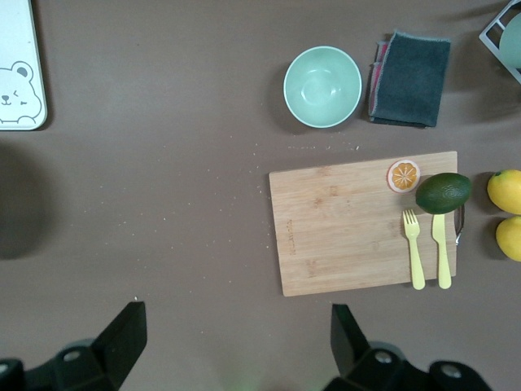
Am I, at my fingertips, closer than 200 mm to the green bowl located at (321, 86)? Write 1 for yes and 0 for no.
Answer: 0
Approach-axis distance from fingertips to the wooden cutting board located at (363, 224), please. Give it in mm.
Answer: 397
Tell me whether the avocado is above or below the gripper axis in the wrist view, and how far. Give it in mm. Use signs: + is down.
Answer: -29
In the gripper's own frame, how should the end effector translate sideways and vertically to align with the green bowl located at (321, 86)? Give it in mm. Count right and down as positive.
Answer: (112, -198)
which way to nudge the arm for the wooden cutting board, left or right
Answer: right
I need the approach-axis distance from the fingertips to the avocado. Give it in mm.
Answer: 334
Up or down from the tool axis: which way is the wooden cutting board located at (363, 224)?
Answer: down
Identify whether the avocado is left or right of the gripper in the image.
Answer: right
